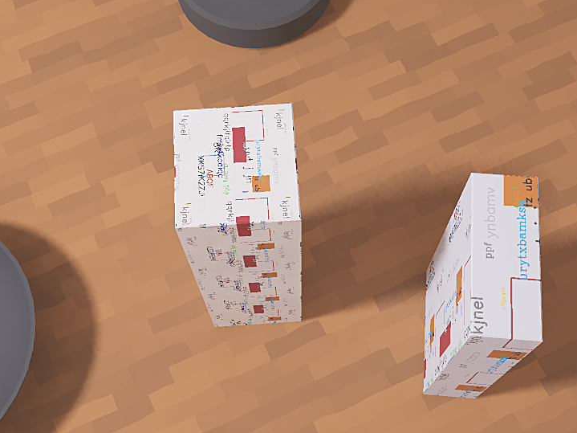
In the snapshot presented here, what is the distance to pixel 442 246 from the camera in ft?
1.814

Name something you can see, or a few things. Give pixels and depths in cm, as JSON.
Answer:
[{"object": "box", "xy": [484, 287], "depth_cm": 43.5}]

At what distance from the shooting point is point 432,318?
57.3 centimetres

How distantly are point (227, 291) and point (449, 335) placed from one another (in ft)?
0.477

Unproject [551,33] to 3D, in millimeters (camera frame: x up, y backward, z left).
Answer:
(160, -709, -230)

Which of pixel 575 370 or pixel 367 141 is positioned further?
pixel 367 141

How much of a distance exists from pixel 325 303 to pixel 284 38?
23.5 centimetres

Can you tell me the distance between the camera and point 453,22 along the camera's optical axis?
0.715 m

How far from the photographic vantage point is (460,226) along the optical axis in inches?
19.15

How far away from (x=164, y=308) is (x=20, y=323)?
10.6 centimetres

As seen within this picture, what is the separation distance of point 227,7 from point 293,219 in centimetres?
31.8

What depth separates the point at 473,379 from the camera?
52.9 cm

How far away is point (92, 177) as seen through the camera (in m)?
0.663

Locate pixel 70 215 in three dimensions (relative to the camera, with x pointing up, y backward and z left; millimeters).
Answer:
(1, -651, 175)

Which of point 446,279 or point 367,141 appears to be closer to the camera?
point 446,279

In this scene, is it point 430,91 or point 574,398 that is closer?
point 574,398

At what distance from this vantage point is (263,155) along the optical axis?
437 mm

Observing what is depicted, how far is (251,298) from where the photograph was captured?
0.550 meters
